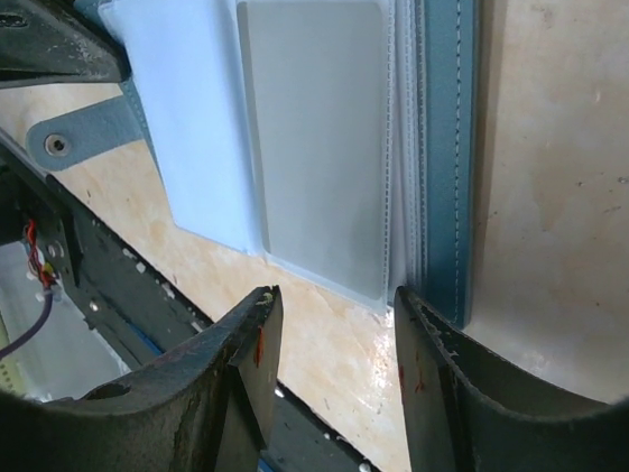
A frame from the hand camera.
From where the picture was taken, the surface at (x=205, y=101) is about 0.174 m away.
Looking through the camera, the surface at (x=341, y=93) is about 0.129 m away.
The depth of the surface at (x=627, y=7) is 0.086 m.
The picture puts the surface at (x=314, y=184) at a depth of 0.149 m.
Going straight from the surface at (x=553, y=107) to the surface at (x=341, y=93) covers 0.054 m.
